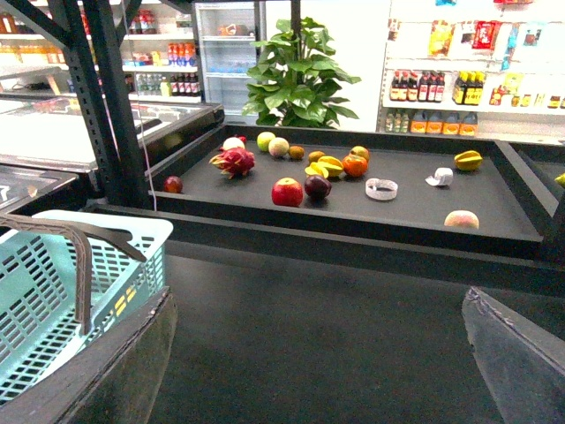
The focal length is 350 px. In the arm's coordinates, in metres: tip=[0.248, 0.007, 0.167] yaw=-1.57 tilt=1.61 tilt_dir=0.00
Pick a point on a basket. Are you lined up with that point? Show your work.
Basket: pixel (35, 300)
Spot straight below the gripper: below the image
Error right in the image ≈ -0.051 m
Error up in the image ≈ -0.030 m (as if seen from straight overhead; perspective puts the point's pixel above the landing spot)
Image right, in the arm's axes = (cos(yaw), sin(yaw)) = (cos(-1.57), sin(-1.57)) = (0.001, -1.000)
Image up, in the arm's axes = (-sin(yaw), cos(yaw)) = (1.000, 0.001)
Move = error right * image right + error up * image up = -0.051 * (0.001, -1.000) + (-0.030) * (1.000, 0.001) = (-0.030, 0.051) m
Goal = tip + move = (0.248, 0.007) + (-0.030, 0.051) = (0.218, 0.058) m
Length of the move = sqrt((-0.030)^2 + 0.051^2) = 0.059 m
Lined up (within 0.02 m)? 0.059 >= 0.02, so no
